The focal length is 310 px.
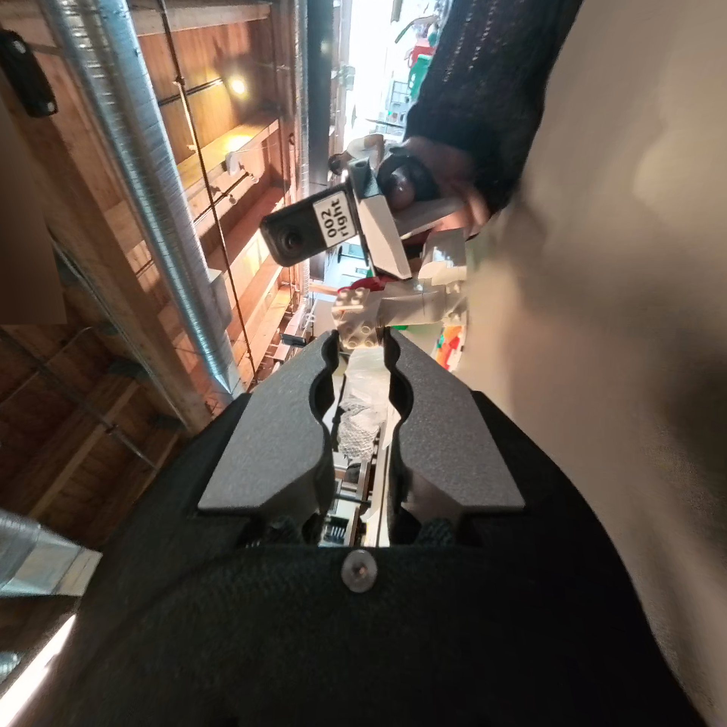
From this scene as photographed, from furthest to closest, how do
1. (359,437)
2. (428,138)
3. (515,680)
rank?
(359,437) → (428,138) → (515,680)

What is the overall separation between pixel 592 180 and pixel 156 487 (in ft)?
0.621

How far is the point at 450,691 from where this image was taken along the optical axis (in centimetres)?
3.9

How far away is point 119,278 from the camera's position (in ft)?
7.894

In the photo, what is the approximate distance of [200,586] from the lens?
4.8 centimetres

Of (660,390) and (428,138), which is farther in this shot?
(428,138)

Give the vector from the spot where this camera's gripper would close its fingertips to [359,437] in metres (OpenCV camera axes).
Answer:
(-0.011, 0.193, 0.578)

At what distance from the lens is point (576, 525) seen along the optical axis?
0.061 meters

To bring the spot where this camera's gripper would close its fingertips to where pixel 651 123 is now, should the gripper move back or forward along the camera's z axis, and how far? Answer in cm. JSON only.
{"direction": "back", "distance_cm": 4.7}

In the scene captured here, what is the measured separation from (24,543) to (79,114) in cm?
311.0

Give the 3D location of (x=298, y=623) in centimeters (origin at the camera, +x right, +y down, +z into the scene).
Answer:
(-0.9, 3.8, 4.4)

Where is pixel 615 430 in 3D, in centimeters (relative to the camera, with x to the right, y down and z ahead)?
(7.8, 2.1, 9.4)

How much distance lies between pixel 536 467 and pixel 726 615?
0.042 meters

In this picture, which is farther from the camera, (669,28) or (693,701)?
(669,28)

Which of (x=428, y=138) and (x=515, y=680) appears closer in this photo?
(x=515, y=680)

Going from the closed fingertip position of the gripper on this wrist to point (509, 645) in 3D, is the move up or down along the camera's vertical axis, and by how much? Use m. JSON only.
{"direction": "down", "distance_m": 0.054}

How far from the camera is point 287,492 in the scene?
2.61 inches

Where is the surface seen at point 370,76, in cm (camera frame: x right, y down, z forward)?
(11.6, -450.5, 478.4)

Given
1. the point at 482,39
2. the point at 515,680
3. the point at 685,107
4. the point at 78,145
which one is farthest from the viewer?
the point at 78,145

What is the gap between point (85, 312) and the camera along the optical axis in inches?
106.53

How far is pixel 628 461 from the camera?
88mm

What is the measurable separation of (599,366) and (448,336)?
173 millimetres

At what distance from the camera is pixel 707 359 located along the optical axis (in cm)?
7.3

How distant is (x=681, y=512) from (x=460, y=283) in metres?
0.105

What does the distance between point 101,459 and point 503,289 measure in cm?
439.8

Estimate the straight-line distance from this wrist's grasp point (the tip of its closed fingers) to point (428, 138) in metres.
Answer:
0.189

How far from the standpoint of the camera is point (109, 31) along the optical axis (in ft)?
5.489
